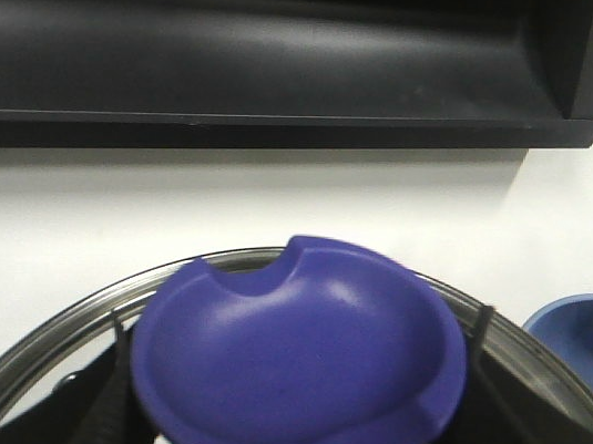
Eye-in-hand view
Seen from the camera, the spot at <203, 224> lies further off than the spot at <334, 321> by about 33.1 centimeters.
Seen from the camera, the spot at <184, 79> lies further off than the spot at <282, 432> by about 26.6 centimeters.
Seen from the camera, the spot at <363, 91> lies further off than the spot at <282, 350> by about 29.6 centimeters.
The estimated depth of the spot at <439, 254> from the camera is 51.0 centimeters.
